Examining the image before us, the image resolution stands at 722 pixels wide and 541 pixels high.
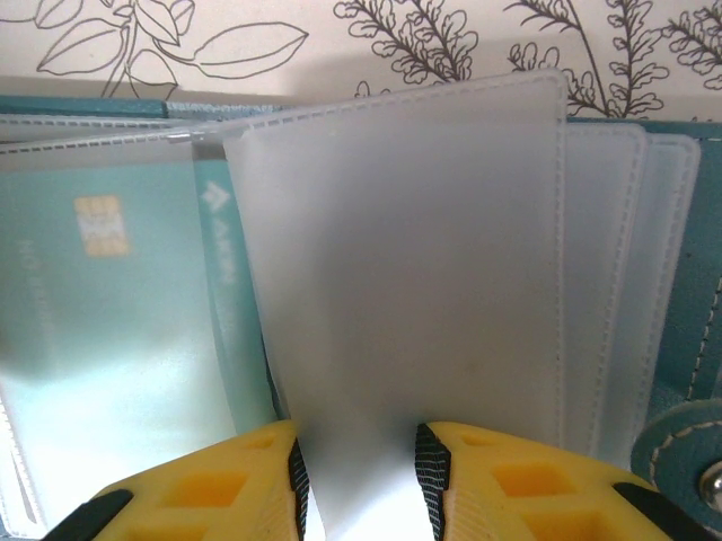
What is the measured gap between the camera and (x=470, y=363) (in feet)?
0.26

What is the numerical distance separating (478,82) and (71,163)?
0.223ft

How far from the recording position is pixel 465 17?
2.83 inches

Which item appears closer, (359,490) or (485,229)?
(485,229)

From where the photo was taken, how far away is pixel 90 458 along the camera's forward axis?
0.09m

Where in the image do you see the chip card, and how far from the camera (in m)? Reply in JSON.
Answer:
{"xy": [113, 339], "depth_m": 0.083}

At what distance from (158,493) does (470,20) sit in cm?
8.7

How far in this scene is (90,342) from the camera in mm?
84

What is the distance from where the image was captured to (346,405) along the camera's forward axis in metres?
0.08

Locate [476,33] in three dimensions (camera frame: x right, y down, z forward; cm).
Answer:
(1.9, -3.9, 7.2)

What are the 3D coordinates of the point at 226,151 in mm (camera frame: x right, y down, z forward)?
(-22, -19, 71)

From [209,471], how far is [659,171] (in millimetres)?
86

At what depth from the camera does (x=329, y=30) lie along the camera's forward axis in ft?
0.24

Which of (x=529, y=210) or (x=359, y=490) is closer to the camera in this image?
(x=529, y=210)

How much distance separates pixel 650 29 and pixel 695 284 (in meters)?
0.04

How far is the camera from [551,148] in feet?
0.22

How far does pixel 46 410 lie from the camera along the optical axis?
0.09 m
